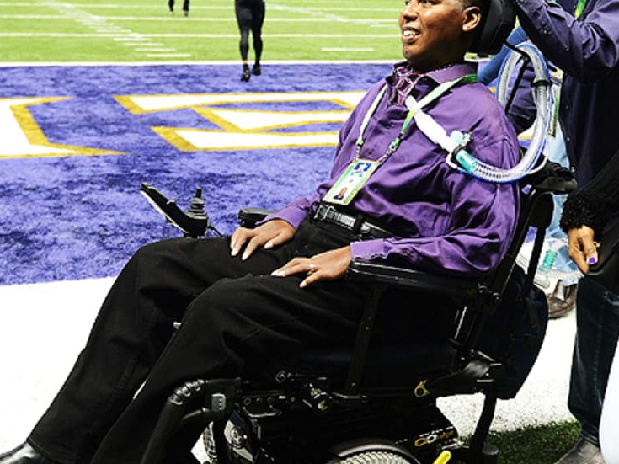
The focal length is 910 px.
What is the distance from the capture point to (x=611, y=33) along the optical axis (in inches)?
101

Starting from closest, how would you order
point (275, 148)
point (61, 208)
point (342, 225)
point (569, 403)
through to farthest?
point (342, 225) < point (569, 403) < point (61, 208) < point (275, 148)

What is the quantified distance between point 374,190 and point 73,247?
2896mm

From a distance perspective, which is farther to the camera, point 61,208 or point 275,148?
point 275,148

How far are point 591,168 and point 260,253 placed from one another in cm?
108

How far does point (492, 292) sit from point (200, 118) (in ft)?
21.2

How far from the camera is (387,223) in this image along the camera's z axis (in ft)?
8.04

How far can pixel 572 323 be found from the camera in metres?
4.40

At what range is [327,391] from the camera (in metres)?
2.25

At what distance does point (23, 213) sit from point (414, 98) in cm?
357

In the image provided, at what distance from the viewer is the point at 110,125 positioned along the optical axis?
800 cm

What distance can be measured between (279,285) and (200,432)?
1.33 ft

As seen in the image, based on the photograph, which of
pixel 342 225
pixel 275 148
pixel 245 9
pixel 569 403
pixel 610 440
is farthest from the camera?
pixel 245 9

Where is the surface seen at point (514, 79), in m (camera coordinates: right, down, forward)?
(0.72, -0.54, 3.27)

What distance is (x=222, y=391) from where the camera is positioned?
6.89ft

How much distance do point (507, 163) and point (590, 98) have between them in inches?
25.9

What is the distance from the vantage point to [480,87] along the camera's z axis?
248 centimetres

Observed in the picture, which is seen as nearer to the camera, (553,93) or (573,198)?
(573,198)

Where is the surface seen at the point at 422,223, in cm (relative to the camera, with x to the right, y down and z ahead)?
(29, -2, 242)

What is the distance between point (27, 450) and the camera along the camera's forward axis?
2.32 metres

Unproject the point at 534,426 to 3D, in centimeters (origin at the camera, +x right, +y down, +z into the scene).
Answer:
(81, 70, 336)

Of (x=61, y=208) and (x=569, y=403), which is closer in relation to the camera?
(x=569, y=403)

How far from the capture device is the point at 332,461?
226cm
